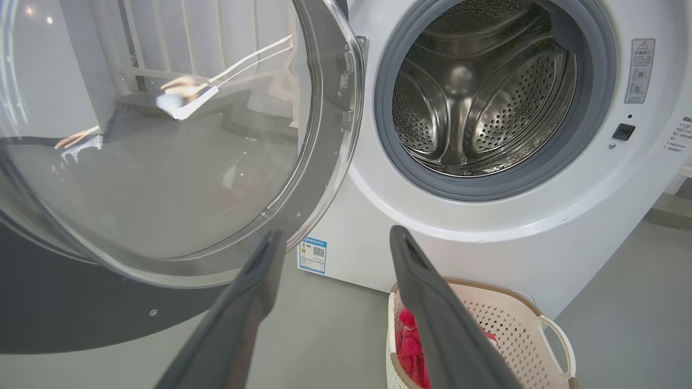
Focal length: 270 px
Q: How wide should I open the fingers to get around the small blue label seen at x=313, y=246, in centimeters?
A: 6.6 centimeters
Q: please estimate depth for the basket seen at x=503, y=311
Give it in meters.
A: 0.508 meters
